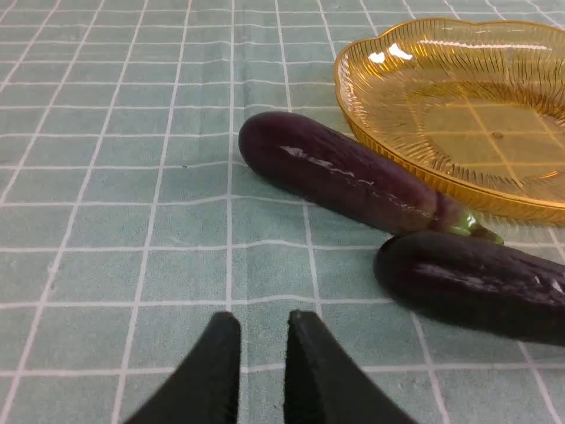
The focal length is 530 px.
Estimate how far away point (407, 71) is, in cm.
43.6
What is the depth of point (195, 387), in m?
0.08
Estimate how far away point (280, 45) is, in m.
0.51
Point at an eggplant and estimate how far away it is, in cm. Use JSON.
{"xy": [310, 161], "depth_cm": 30.4}
